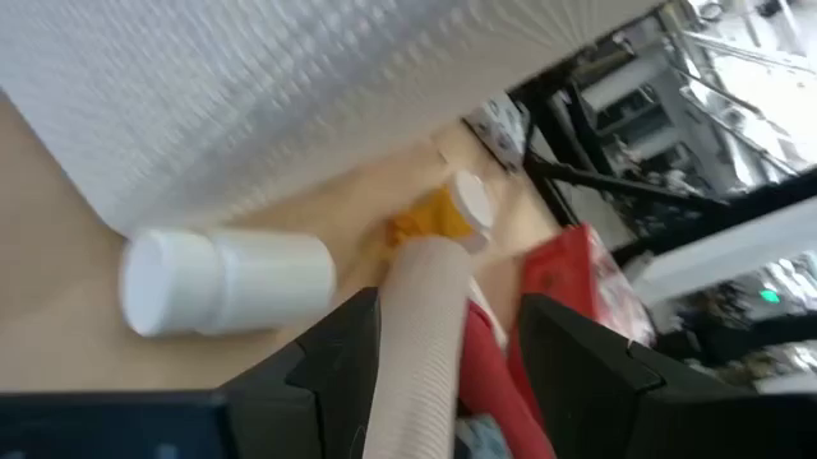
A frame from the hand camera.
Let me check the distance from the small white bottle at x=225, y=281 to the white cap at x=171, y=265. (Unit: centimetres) 2.0cm or so.
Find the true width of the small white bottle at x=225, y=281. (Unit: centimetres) Close to 4.1cm.
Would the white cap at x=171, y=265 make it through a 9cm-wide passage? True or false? True
